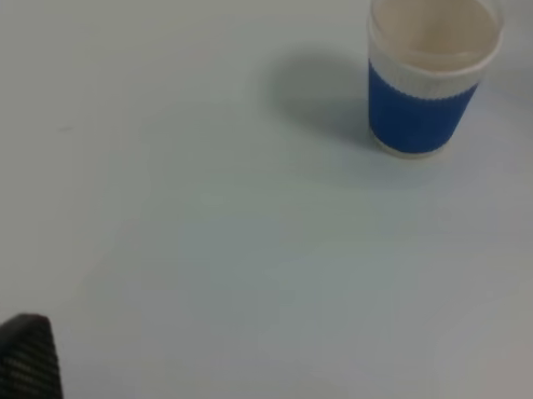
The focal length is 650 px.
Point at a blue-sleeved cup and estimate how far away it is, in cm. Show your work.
Pixel: (436, 21)
Endpoints: (369, 63), (488, 63)
Size in the image = 488 - 369 = 119 px
Physical size: about 6.1 cm
Depth = focal length * physical size / size in the image = 650 * 6.1 / 119 = 33.3 cm
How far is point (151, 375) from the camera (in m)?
0.341
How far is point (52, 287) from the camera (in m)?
0.369
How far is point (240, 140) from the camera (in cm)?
42.2
